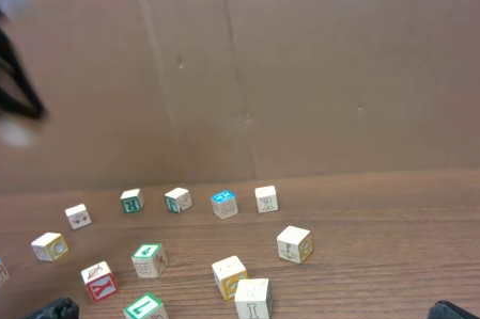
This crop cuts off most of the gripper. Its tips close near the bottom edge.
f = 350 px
you're the gripper. is the yellow-sided cube at [229, 270] less than 20 inches from your fingertips? Yes or no?
Yes
How far does the green-faced cube at [146, 310] sit from the gripper fingertips? No need to be exact. Write numbers in words.
Eleven inches
